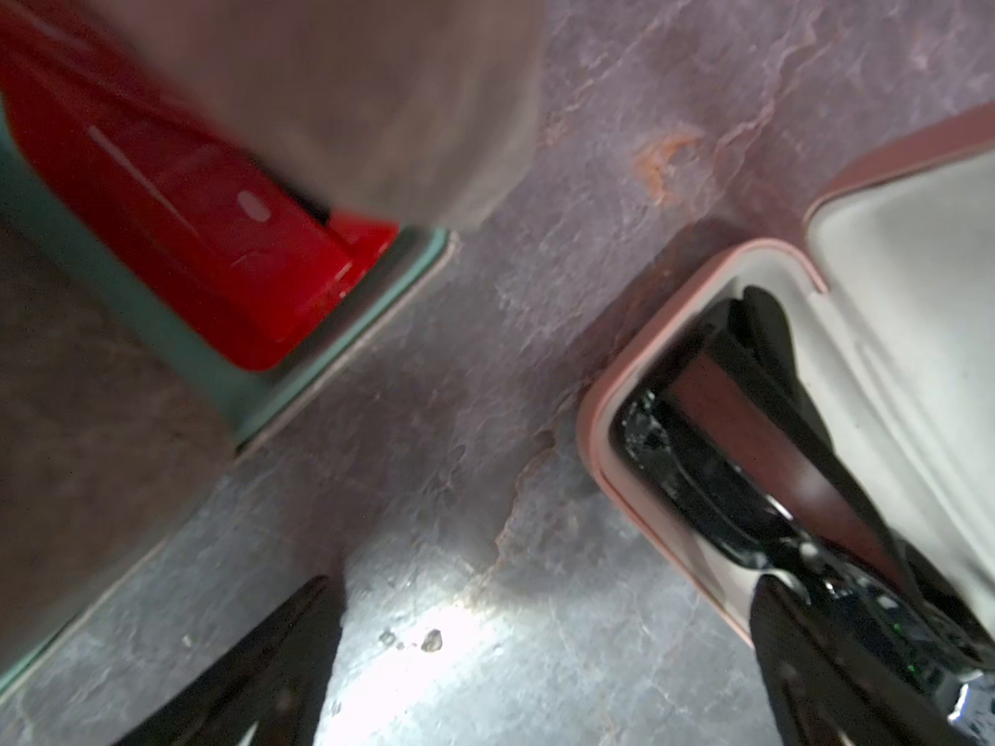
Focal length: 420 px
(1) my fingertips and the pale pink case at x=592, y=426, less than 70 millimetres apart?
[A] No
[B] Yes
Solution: B
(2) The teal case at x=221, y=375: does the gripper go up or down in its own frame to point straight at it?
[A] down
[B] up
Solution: B
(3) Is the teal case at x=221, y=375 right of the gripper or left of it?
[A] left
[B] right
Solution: A
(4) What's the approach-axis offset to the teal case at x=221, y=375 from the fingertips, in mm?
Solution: 11 millimetres
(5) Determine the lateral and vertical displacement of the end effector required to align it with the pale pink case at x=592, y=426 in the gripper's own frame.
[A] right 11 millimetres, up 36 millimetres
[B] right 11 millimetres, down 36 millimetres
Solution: A
